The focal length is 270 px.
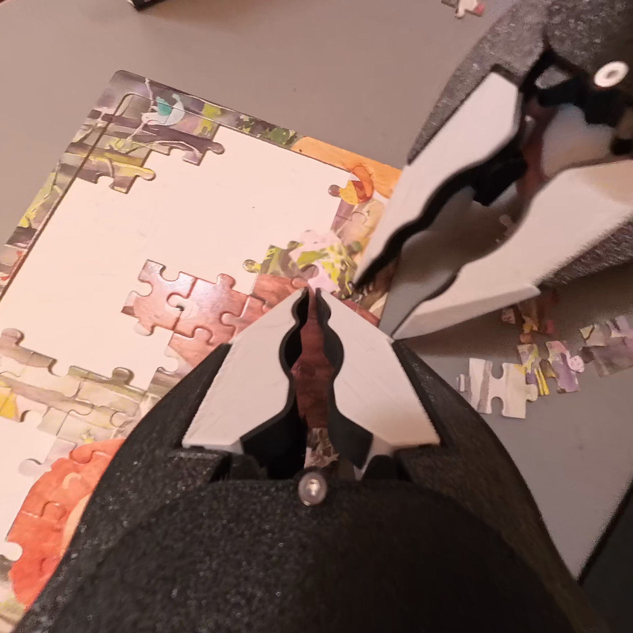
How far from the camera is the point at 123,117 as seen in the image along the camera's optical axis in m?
0.172

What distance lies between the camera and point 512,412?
0.155 metres

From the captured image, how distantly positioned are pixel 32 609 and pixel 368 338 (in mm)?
93

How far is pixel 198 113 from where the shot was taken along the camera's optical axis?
0.177 m

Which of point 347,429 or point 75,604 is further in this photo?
point 347,429

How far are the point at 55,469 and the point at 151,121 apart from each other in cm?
20.9

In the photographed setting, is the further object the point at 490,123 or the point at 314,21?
the point at 314,21

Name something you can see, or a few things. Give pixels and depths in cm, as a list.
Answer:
- half-built jigsaw puzzle (212, 212): 16.5 cm
- counter (308, 51): 19.4 cm

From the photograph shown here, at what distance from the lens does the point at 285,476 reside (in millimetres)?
140

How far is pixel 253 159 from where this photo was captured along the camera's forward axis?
0.572 feet

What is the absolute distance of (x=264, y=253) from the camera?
0.163 meters

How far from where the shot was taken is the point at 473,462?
2.35 inches

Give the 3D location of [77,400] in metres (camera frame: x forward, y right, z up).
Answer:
(0.139, -0.125, -0.044)

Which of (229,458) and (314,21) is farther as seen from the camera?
(314,21)

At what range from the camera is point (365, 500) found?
0.164 ft

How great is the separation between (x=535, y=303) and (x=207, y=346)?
20.5 centimetres

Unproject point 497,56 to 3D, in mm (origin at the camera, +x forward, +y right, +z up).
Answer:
(100, 68, 98)

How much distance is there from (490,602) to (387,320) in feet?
0.425
